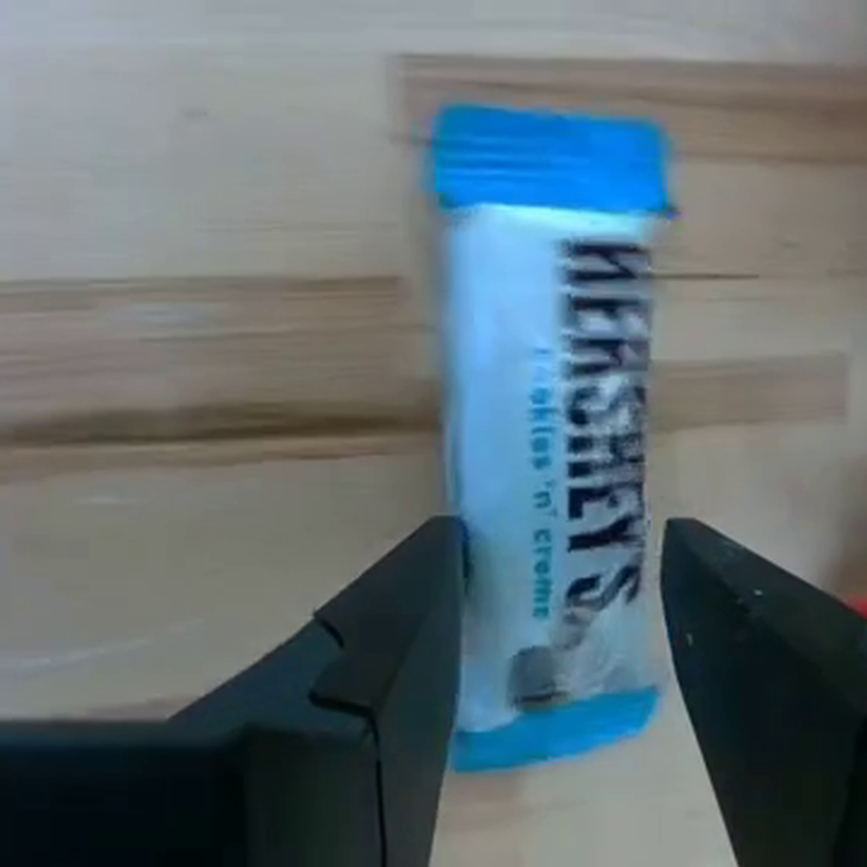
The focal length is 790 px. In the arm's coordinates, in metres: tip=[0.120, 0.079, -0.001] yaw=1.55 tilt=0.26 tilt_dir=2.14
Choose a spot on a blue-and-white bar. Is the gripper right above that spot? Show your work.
Blue-and-white bar: pixel (547, 506)
Going straight down, the gripper lands at: (585, 561)
Gap right in the image ≈ -0.005 m
Gap up in the image ≈ 0.009 m
Image right, in the arm's axes = (cos(yaw), sin(yaw)) = (cos(1.55), sin(1.55)) = (0.021, 1.000)
Image up, in the arm's axes = (-sin(yaw), cos(yaw)) = (-1.000, 0.021)
Move = gap right × image right + gap up × image up = -0.005 × (0.021, 1.000) + 0.009 × (-1.000, 0.021) = (-0.009, -0.005) m
Target = tip + move = (0.120, 0.079) + (-0.009, -0.005) = (0.111, 0.074) m
Length of the move = √((-0.009)² + (-0.005)²) = 0.010 m
Lined up (within 0.02 m)? 0.010 < 0.02, so yes
